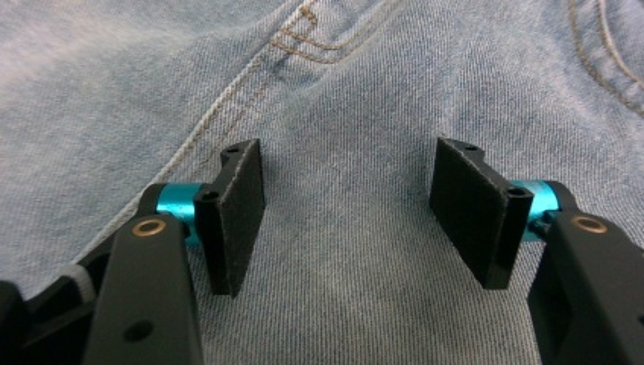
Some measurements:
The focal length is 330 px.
Which one is closer up, point (70, 46) or point (419, 335)?
Point (419, 335).
i need the depth for point (55, 268)
Measure in millimeters.
119 mm.
So which is further, point (377, 143) or point (248, 26)?
Point (248, 26).
